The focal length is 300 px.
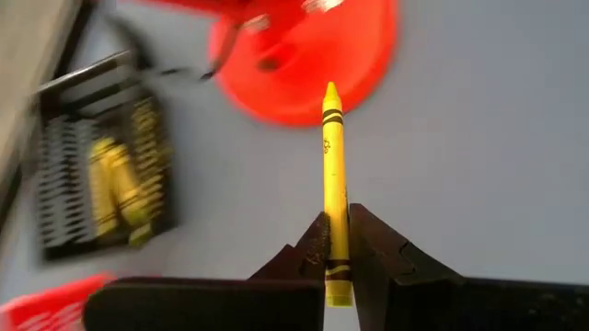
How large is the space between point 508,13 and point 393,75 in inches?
3.32

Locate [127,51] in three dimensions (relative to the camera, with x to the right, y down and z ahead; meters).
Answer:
(-0.143, -0.099, 0.249)

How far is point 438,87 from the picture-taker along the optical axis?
0.21 metres

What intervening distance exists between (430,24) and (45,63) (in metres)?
0.38

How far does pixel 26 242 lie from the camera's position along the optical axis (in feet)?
1.03

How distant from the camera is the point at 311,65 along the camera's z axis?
212mm

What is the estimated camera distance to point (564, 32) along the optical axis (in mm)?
190

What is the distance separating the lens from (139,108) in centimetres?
24.1

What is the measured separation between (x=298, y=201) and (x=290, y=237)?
0.03 metres

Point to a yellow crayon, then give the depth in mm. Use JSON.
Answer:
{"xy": [335, 199], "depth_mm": 100}

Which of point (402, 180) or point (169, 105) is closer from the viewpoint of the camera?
point (402, 180)

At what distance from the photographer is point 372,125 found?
22.0 cm

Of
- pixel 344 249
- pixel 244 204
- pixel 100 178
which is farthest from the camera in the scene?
pixel 100 178

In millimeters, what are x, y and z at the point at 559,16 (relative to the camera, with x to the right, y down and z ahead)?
(170, -99, 192)

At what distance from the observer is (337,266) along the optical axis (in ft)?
0.29

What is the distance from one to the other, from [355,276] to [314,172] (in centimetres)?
15.2

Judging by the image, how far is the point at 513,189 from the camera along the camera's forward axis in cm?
18.8

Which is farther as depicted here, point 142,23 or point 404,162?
point 142,23
